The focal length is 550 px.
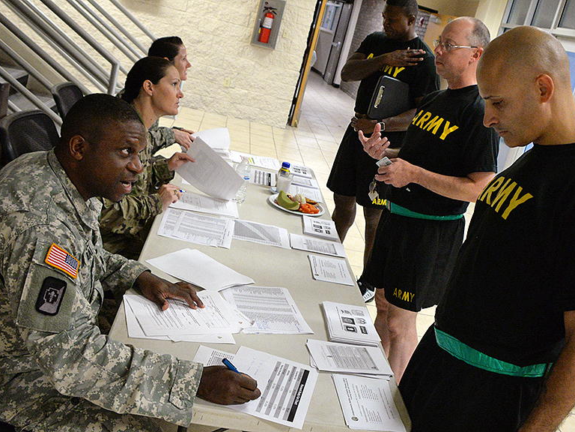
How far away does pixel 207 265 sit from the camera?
6.47 feet

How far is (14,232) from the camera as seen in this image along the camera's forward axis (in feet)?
4.19

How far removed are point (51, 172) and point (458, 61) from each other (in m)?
1.62

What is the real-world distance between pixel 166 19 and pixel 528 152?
23.1ft

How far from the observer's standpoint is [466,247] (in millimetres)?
1514

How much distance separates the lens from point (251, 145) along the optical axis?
6.91 meters

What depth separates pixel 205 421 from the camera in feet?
4.36

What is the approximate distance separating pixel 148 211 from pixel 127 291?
57cm

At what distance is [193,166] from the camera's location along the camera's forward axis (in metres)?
2.66

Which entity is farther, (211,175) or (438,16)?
(438,16)

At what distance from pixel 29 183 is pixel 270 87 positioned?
698cm

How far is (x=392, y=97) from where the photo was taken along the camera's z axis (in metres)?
3.28

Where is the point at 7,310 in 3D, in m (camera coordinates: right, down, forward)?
(-0.67, 0.23, 1.37)

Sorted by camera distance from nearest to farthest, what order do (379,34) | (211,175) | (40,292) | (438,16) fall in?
(40,292), (211,175), (379,34), (438,16)

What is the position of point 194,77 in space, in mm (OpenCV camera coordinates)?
(-1320, -1969, 7919)

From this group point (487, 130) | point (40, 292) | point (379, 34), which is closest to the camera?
point (40, 292)

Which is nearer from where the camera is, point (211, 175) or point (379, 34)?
point (211, 175)

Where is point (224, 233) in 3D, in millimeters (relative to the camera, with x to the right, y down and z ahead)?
(-257, 73, 2292)

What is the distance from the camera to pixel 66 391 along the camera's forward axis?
1318 millimetres

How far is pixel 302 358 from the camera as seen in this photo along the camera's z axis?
5.12 ft

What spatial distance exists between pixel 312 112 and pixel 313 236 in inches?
314

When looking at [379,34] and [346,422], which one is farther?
[379,34]

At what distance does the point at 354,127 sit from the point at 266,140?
3.98 m
